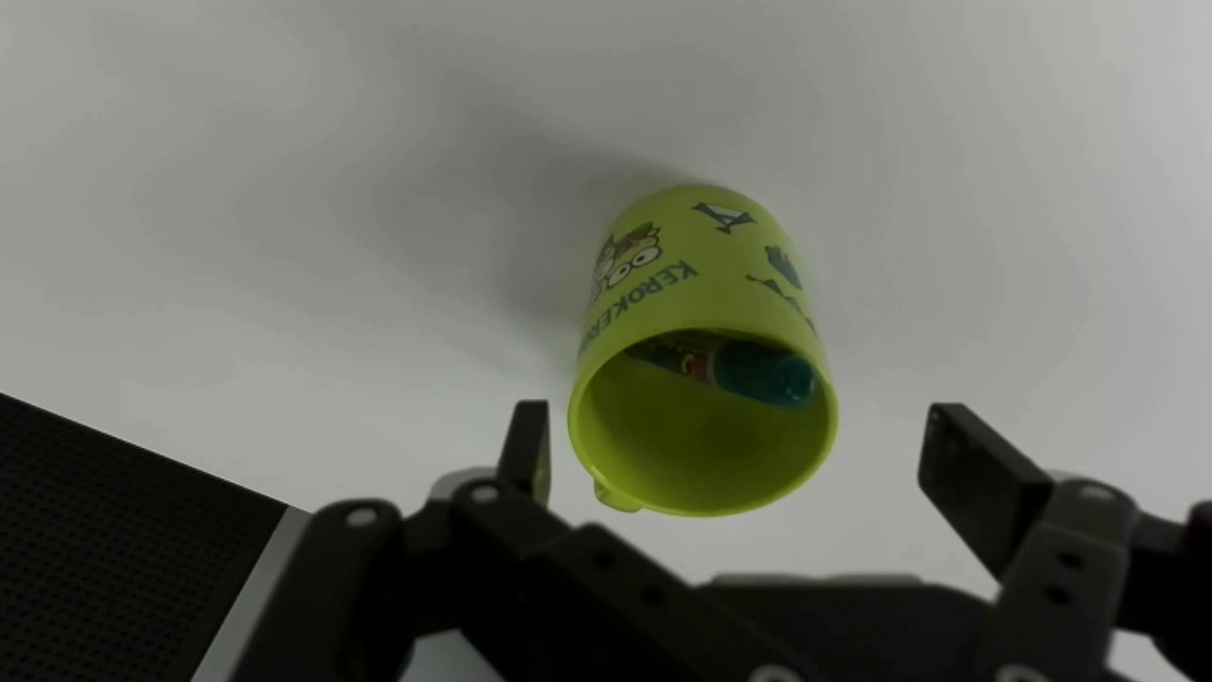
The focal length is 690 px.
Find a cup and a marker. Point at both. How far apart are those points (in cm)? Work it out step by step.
Cup: at (705, 276), depth ≈ 21.3 cm
Marker: at (762, 373), depth ≈ 19.8 cm
Gap across the image ≈ 3.3 cm
Depth gap = 21.3 − 19.8 = 1.5 cm
Total distance = √(gap across the image² + depth gap²) = √(3.3² + 1.5²) = 3.6 cm
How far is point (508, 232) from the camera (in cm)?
28.8
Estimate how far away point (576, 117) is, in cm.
25.7
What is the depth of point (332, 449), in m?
0.377
